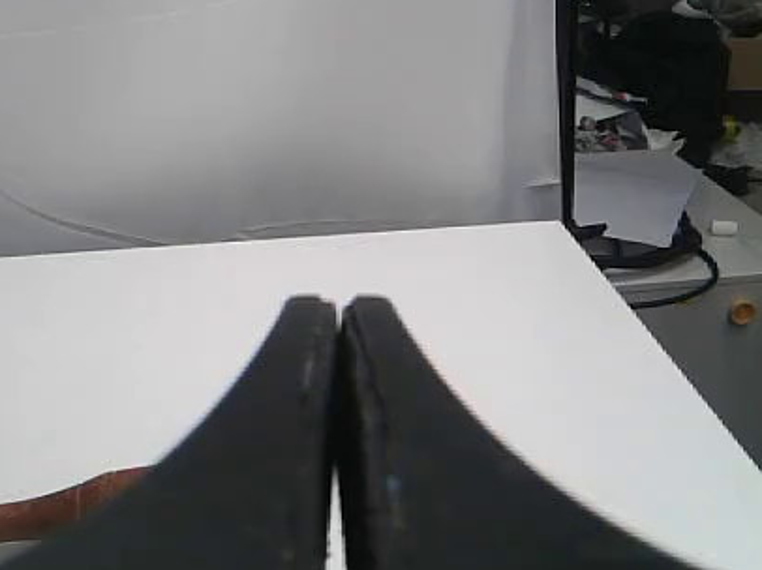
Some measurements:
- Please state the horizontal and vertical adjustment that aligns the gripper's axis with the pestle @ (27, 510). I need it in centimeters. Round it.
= left by 13 / down by 22
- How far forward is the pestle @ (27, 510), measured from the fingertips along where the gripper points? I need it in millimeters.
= 233
